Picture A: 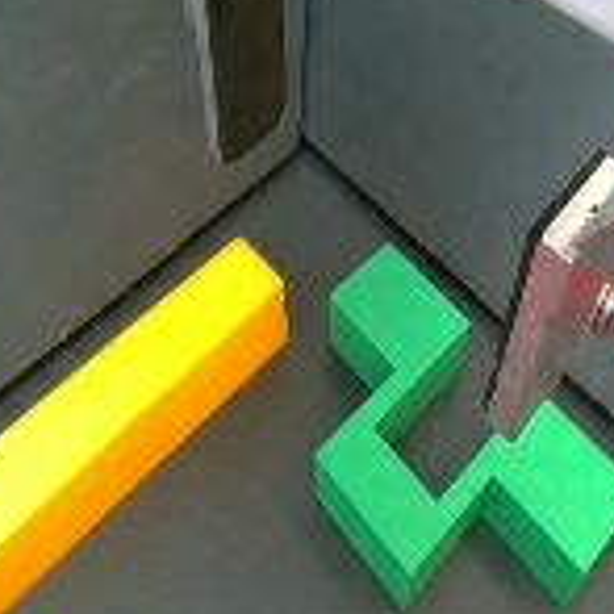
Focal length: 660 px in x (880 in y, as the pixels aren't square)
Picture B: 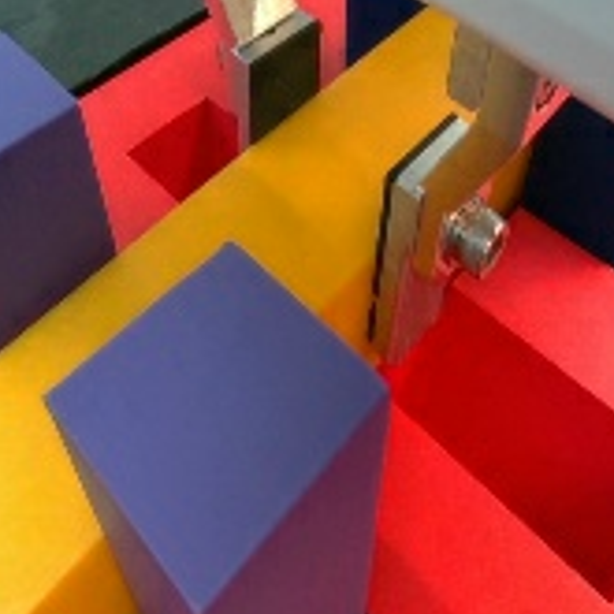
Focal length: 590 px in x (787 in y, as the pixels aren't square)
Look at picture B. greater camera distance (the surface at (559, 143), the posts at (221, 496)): The surface at (559, 143)
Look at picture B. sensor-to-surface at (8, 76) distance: 108 mm
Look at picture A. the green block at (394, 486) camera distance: 289 mm
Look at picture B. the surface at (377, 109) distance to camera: 146 mm
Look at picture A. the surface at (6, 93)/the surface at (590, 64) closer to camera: The surface at (590, 64)
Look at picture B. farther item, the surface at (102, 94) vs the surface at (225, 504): The surface at (102, 94)
